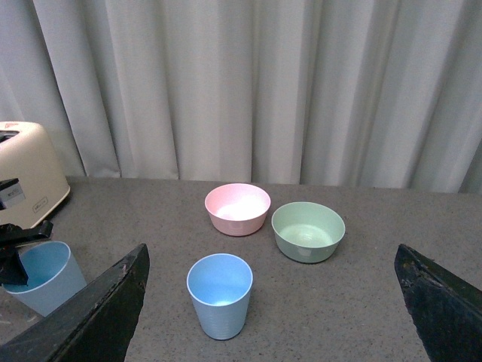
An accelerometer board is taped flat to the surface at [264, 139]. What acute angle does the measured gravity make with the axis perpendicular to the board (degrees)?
89°
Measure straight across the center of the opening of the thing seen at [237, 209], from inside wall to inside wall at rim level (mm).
112 mm
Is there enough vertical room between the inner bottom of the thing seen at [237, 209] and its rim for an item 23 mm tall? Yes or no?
yes
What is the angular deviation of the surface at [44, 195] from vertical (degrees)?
5°
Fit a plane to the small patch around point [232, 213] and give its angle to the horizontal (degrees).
11°
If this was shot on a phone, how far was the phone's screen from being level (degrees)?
60°
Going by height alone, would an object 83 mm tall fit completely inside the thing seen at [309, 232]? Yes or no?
no
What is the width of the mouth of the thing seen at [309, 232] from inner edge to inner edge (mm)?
112 mm
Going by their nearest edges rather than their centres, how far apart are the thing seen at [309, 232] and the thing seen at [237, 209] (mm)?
10 mm
